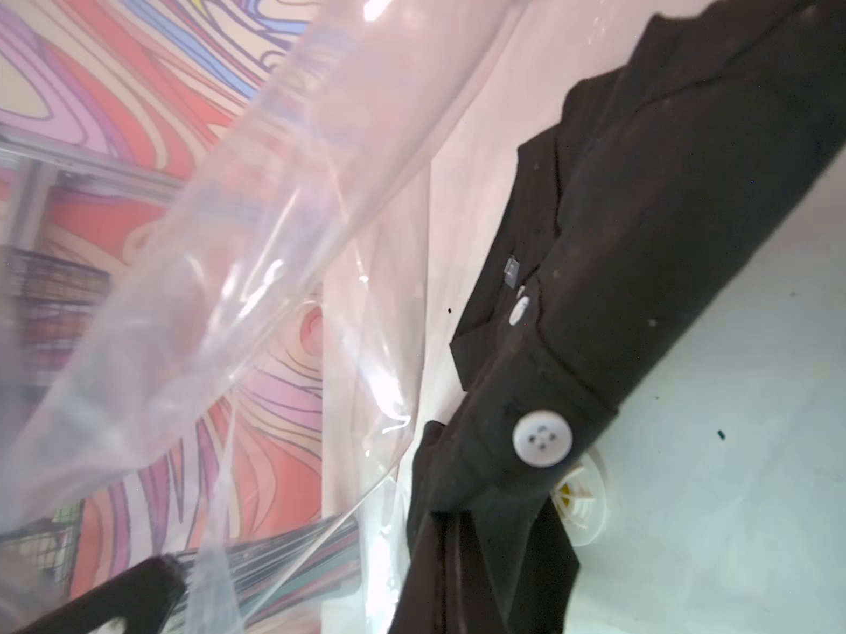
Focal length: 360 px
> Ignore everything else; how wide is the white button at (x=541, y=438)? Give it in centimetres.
1 centimetre
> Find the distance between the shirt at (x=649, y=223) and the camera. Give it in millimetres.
57 millimetres
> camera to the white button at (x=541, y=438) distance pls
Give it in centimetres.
7 centimetres
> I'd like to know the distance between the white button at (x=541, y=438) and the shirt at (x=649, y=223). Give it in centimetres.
4 centimetres
